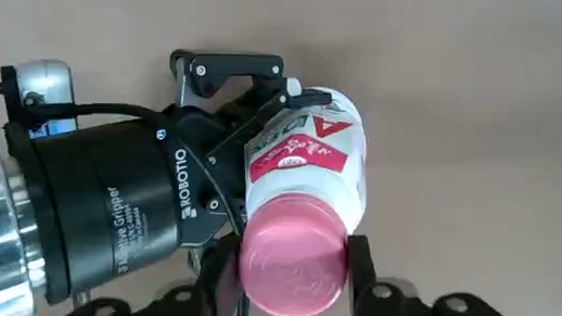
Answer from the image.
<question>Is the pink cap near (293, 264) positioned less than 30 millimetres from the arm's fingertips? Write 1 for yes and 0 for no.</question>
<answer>1</answer>
